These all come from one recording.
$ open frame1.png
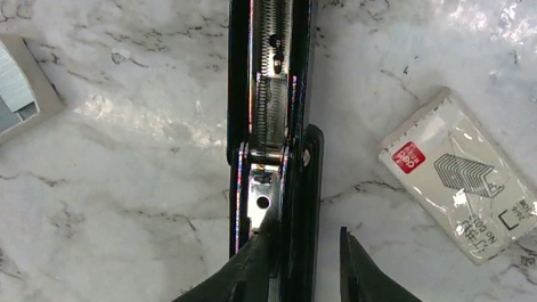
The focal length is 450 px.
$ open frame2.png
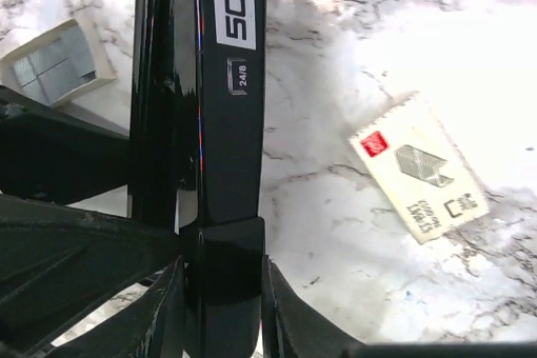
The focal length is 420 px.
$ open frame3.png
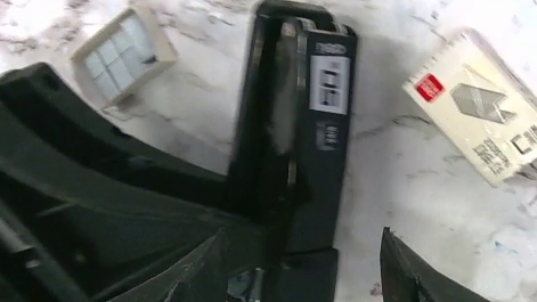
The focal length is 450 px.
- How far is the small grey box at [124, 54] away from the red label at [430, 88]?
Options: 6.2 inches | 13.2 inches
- 6.2 inches
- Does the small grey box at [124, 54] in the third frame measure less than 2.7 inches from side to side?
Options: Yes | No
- Yes
